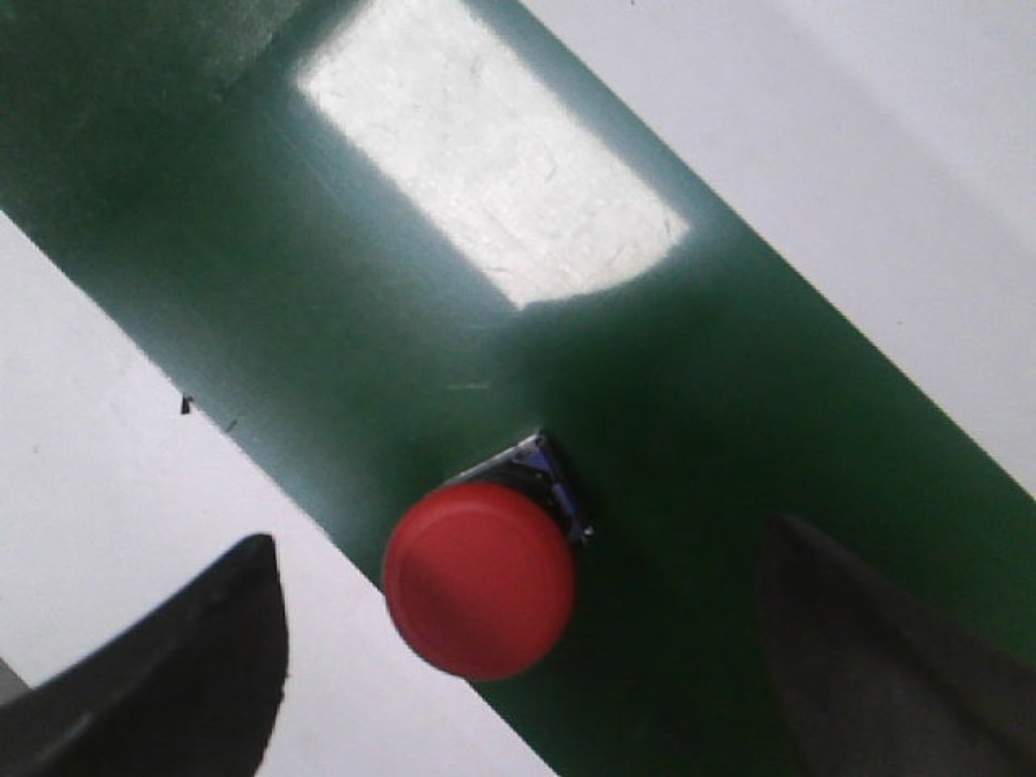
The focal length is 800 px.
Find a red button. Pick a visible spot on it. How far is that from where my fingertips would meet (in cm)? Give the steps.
Where the fingertips would meet: at (533, 588), depth: about 11.7 cm
Red button: at (479, 570), depth: about 13.4 cm
Forward = object depth - fingertip depth = 13.4 - 11.7 = 1.7 cm
Right of the fingertips: about -0.9 cm
Down from the fingertips: about 0.2 cm
Distance = sqrt(forward^2 + right^2 + down^2) = sqrt(1.7^2 + (-0.9)^2 + 0.2^2) = 1.9 cm
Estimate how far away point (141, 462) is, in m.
0.31
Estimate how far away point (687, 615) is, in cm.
22.5
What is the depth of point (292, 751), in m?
0.31
